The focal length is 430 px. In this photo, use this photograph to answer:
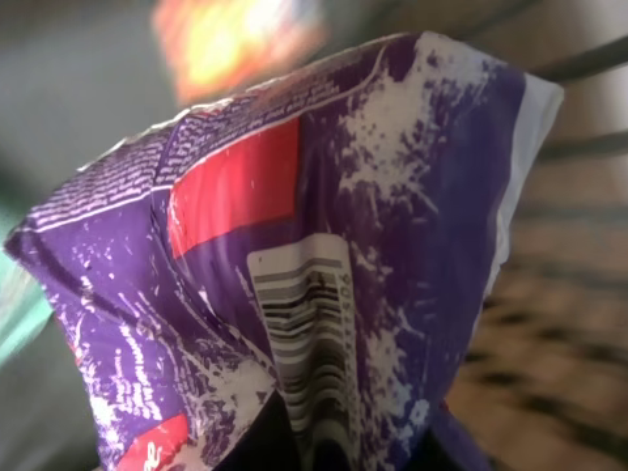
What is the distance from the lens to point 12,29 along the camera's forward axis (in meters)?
0.227

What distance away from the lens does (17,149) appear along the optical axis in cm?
23.7

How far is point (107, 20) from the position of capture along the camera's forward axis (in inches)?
9.50

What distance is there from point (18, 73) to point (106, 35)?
0.163ft

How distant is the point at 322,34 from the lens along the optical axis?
0.267 meters

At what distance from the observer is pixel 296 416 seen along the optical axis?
0.068 meters

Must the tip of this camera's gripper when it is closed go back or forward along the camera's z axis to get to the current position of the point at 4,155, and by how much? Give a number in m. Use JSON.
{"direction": "forward", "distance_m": 0.141}

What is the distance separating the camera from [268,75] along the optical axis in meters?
0.266

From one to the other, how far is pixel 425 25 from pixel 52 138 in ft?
0.739

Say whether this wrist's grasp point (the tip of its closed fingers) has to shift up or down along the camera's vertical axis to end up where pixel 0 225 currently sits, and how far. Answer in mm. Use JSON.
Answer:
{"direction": "up", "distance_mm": 39}

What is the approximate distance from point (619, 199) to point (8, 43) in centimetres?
49.1

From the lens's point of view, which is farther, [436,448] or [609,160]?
[609,160]

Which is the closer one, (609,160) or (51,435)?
(51,435)

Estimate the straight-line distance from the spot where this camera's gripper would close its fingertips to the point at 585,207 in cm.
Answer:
39.2

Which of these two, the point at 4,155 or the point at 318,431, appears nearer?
the point at 318,431

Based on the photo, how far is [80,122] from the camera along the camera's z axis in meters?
0.244

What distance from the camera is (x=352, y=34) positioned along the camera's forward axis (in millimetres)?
272

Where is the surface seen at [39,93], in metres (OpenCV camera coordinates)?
(-0.149, -0.077, 0.238)

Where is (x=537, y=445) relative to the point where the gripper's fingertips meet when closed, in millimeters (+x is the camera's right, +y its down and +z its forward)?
(214, 171, 305)

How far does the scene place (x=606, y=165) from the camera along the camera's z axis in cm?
38.3

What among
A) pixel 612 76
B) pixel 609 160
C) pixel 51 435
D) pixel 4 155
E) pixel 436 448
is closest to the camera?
pixel 436 448

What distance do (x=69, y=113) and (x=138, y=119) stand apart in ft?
0.114

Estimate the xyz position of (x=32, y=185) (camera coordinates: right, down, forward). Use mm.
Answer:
(-155, -28, 240)

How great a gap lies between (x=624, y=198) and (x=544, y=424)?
0.770ft

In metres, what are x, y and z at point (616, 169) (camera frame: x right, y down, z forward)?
(0.288, -0.063, 0.386)

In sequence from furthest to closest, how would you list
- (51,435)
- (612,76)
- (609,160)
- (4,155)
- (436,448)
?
(609,160)
(612,76)
(51,435)
(4,155)
(436,448)
